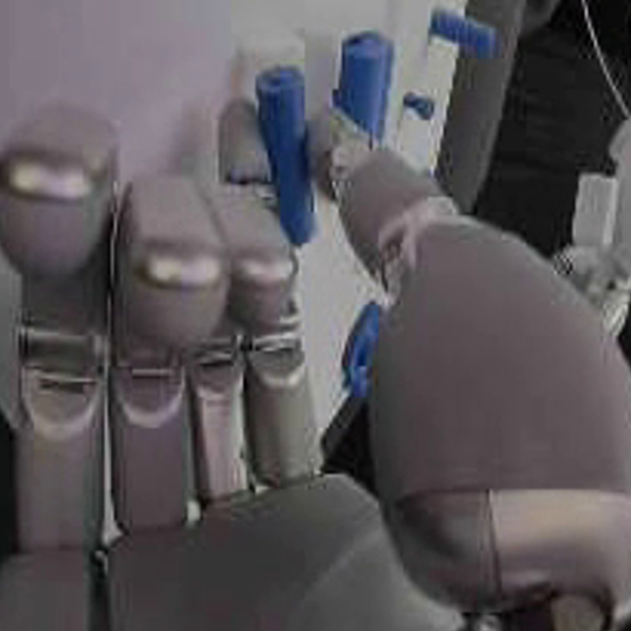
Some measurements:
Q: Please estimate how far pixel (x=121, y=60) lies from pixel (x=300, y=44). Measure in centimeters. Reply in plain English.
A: A string stretched from pixel (x=121, y=60) to pixel (x=300, y=44) would measure 7.3cm.
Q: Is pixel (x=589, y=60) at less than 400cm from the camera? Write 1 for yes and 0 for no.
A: 1
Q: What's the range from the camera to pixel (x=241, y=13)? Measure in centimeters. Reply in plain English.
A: In camera coordinates, pixel (x=241, y=13) has a depth of 12.0cm.
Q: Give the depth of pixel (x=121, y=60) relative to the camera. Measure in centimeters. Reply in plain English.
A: From the viewpoint of this photo, pixel (x=121, y=60) is 9.4cm away.
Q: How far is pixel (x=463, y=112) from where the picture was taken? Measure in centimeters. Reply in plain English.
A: Pixel (x=463, y=112) has a depth from the camera of 43.3cm.
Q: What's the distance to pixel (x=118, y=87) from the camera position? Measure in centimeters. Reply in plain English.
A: The camera depth at pixel (x=118, y=87) is 9.7cm.
